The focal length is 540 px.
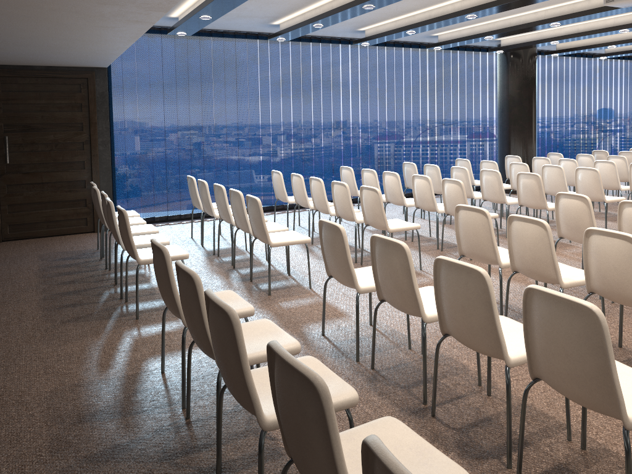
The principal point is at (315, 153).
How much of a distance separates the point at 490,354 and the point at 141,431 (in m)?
1.79

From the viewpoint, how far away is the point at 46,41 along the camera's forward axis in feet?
18.2

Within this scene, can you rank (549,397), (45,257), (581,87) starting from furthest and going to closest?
(581,87) → (45,257) → (549,397)

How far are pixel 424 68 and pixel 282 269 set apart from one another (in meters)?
6.54

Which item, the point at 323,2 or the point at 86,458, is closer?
the point at 86,458

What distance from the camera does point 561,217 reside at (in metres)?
4.92

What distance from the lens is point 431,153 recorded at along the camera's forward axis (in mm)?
11172

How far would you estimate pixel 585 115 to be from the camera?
13.4 m

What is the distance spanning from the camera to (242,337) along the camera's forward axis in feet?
6.41

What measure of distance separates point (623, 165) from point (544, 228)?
22.5ft

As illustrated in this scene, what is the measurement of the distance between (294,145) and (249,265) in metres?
3.97

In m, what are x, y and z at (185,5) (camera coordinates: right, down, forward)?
(-1.72, -1.95, 7.13)

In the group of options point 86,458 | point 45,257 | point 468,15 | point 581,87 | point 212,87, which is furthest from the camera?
point 581,87

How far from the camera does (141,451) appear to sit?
2.60 meters

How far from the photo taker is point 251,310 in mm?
3201

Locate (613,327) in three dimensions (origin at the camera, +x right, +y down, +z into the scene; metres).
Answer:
(2.21, 1.29, 4.02)

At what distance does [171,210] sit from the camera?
8.79 meters

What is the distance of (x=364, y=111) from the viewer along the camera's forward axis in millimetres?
10411

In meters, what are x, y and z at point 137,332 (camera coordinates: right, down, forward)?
(-1.35, 1.36, 4.10)

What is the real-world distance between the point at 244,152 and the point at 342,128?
1987 millimetres

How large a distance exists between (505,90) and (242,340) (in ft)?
34.4

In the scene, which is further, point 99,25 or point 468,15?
point 468,15

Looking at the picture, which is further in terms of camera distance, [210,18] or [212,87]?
[212,87]
